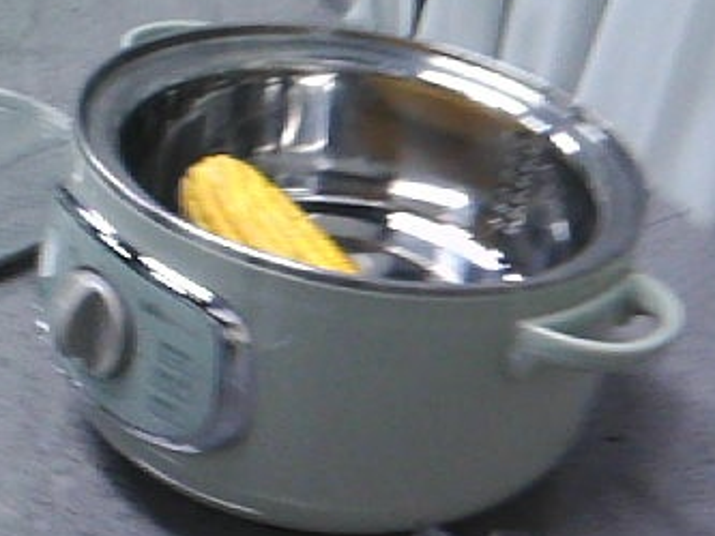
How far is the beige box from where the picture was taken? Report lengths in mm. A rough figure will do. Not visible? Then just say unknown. unknown
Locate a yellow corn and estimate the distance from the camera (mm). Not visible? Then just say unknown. <267, 215>, 445mm
